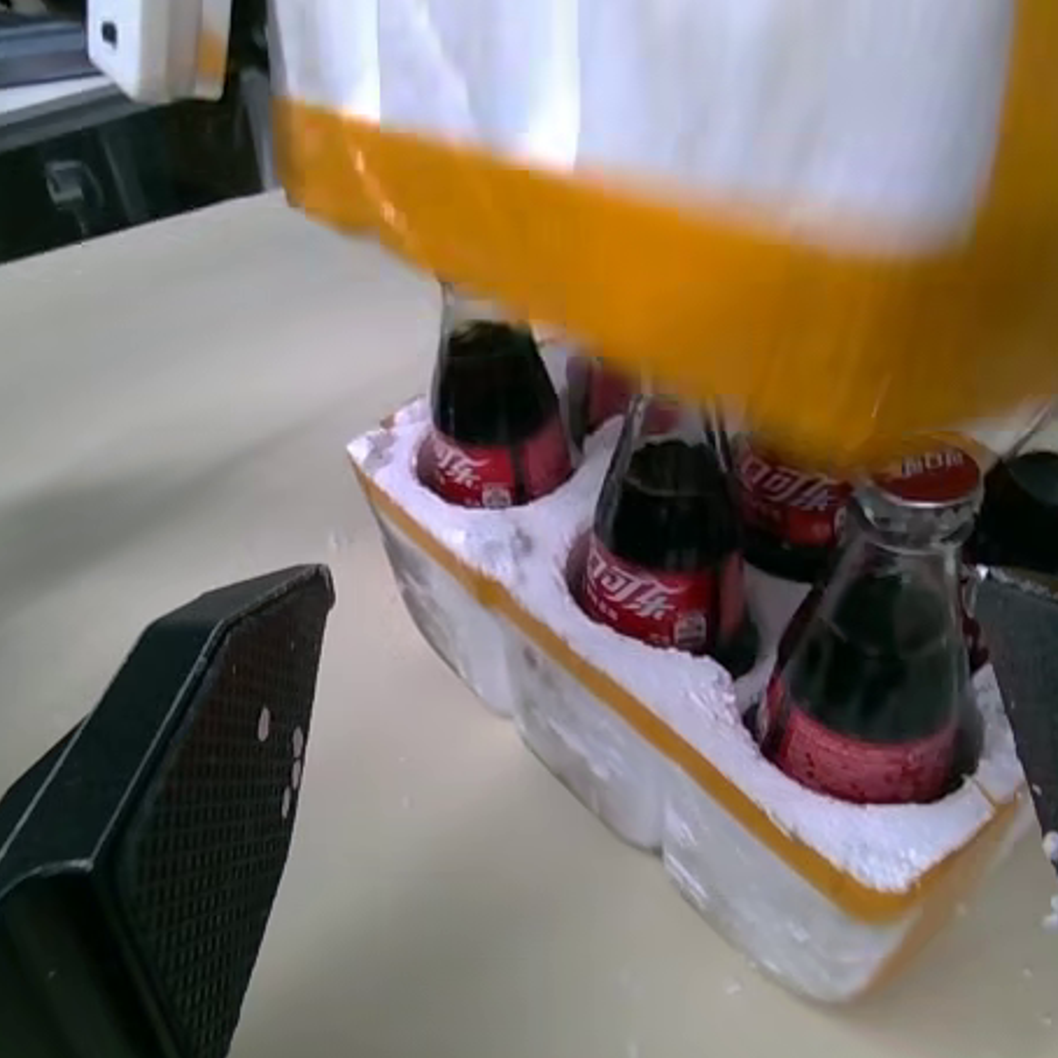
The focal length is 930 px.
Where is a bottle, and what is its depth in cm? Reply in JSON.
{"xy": [495, 450], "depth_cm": 32.4}
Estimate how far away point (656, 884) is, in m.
0.317
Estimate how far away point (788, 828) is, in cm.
23.0
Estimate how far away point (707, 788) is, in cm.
25.1
